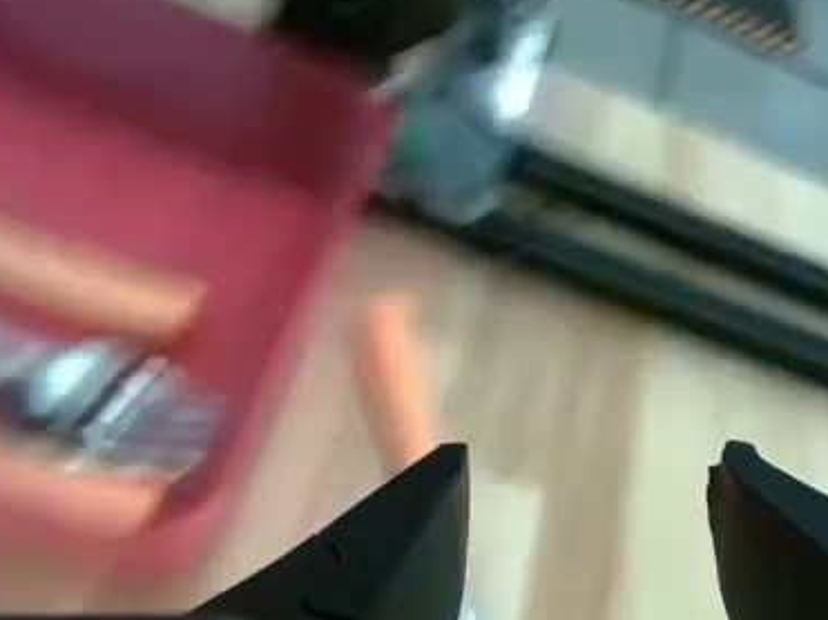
Q: Side offset from my fingertips to the orange handle near (121, 297) (centimetres)?
A: 15.0 left
Q: Side offset from my fingertips to the red tray near (52, 97) (centimetres)?
A: 20.4 left
Q: In camera terms, does the TCP go up or down to point at the red tray near (52, 97)?
A: up
Q: How far is the orange handle near (121, 297) in front of your fingers, counting only the gripper's forward direction (centimetres)? Number only.
A: 14.9
Q: how far forward along the gripper's axis is the red tray near (52, 97) relative to the finger tips
Give it in centimetres. Number only.
A: 22.1
